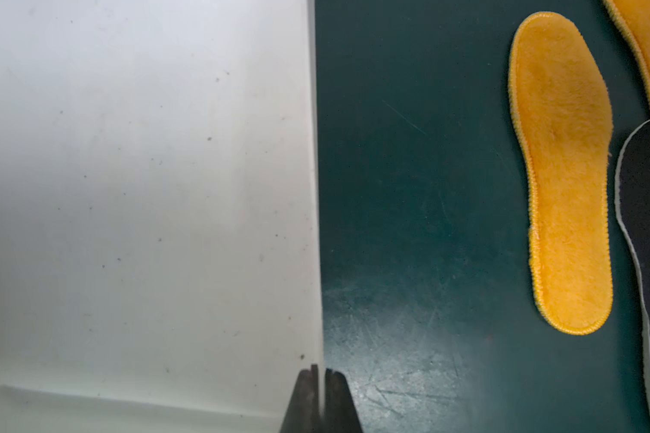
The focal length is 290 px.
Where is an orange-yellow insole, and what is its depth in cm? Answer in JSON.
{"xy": [558, 96], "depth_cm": 22.8}
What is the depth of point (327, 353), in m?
0.20
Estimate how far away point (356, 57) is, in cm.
22.8
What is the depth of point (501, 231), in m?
0.22
